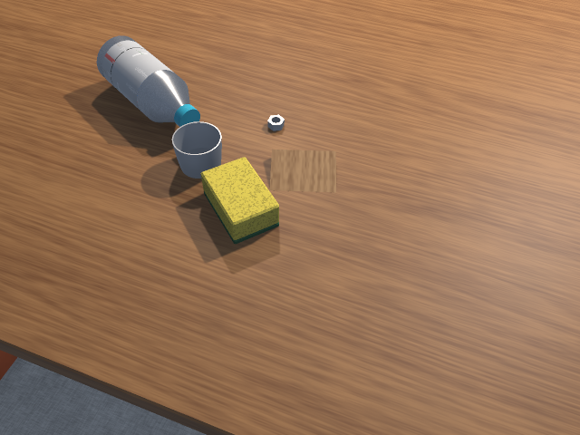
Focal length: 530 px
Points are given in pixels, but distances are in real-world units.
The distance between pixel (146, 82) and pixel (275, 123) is 0.17 meters.
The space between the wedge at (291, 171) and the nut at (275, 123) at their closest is 0.05 meters.
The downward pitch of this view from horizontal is 51°.
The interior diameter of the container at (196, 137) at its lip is 0.05 meters.
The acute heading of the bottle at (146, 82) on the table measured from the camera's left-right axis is 48°.
